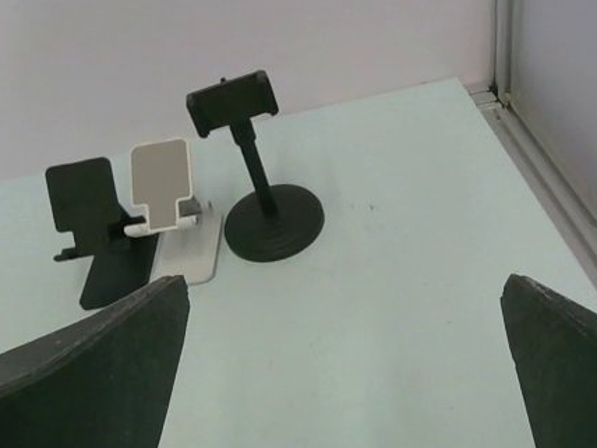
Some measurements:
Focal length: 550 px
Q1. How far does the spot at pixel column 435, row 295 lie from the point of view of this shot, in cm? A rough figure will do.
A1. approximately 50 centimeters

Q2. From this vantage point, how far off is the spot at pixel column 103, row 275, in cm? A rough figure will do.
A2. approximately 61 centimeters

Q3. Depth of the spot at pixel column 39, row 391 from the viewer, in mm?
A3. approximately 83 millimeters

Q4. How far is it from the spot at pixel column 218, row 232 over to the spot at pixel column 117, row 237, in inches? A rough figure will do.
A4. approximately 4 inches

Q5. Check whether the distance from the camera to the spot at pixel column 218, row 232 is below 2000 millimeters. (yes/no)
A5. yes

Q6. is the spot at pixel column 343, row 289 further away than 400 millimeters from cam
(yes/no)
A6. yes

